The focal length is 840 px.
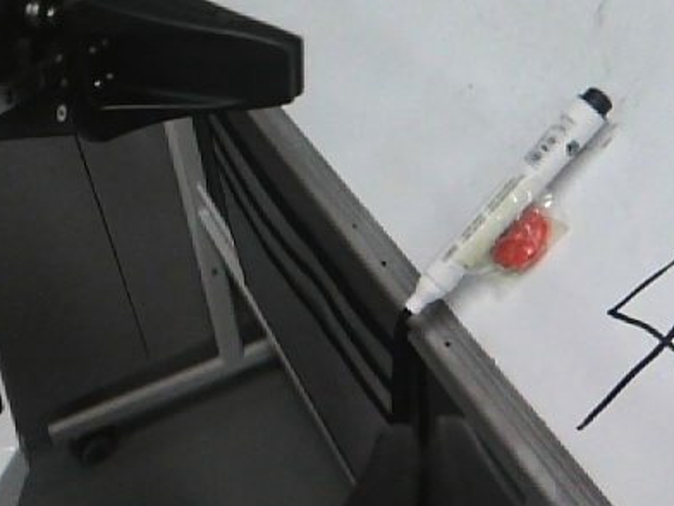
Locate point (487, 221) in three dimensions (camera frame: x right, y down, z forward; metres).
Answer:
(0.063, -0.013, 0.349)

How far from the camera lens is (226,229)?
3.546ft

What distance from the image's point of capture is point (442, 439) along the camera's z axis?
10.3 cm

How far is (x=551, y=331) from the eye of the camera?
33.9cm

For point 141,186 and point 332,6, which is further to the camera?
point 141,186

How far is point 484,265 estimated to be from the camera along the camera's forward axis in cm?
36.7

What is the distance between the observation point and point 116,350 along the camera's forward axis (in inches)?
52.57

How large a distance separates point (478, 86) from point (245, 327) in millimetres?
1051

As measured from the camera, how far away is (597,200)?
0.342 m

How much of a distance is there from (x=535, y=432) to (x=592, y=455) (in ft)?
0.085

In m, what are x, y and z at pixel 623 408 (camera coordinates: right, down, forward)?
(0.107, 0.058, 0.307)

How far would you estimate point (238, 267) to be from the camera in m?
1.041

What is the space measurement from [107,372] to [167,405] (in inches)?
5.88

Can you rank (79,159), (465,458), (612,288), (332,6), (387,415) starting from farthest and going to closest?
(79,159) > (387,415) > (332,6) > (612,288) > (465,458)

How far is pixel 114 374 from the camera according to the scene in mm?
1364

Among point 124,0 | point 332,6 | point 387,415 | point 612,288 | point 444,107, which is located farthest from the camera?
point 387,415

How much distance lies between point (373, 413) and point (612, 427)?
355 mm

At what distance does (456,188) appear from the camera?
0.401m

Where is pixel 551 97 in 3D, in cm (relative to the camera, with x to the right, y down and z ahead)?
(9.8, -7.1, 37.7)

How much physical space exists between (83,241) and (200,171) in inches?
7.51

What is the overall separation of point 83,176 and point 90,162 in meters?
0.022

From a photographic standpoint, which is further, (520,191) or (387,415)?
(387,415)

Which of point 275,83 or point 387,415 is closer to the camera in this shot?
point 275,83
